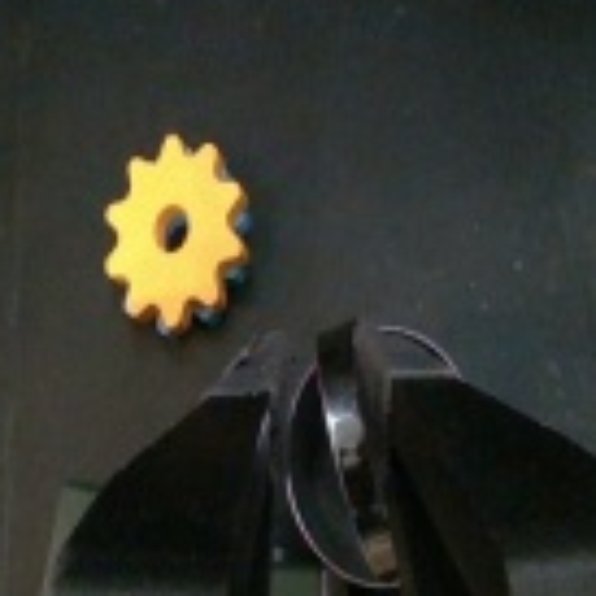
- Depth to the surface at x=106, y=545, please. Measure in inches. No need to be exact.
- 3 inches
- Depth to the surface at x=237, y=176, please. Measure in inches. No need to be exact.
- 10 inches
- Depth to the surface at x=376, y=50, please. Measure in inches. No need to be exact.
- 10 inches
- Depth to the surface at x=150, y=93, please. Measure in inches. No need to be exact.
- 11 inches
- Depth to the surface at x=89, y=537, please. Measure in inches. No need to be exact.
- 3 inches
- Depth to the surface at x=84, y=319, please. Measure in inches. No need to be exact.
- 10 inches
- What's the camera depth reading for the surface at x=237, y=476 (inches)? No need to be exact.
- 4 inches
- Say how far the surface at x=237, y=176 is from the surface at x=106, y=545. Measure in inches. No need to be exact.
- 7 inches
